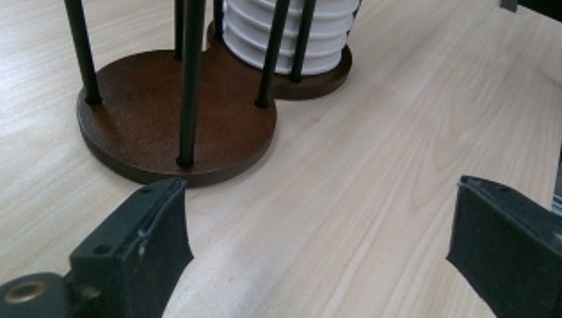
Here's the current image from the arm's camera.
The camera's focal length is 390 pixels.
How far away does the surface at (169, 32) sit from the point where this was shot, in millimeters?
289 millimeters
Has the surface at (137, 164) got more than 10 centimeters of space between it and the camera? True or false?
True
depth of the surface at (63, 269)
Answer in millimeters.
152 millimeters
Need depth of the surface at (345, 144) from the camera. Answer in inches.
9.4 inches
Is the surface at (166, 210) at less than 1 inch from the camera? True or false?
False
